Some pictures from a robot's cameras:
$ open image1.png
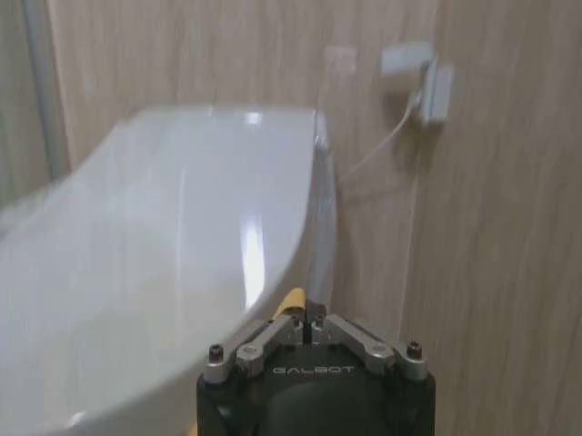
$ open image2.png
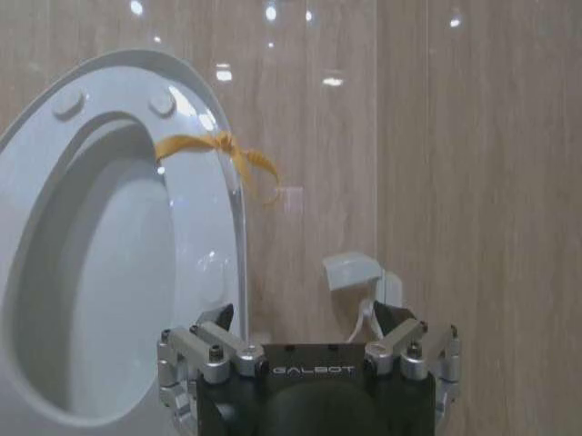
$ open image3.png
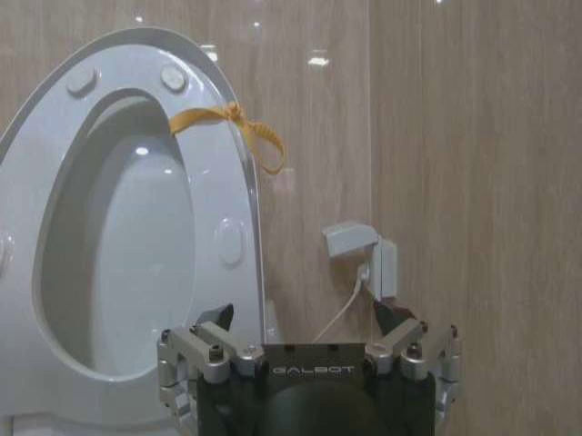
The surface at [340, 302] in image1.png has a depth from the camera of 0.79 m.
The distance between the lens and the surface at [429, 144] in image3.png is 0.47 m.
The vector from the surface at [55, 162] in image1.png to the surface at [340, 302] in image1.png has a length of 0.86 m.
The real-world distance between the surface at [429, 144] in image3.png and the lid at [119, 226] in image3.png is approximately 0.50 m.
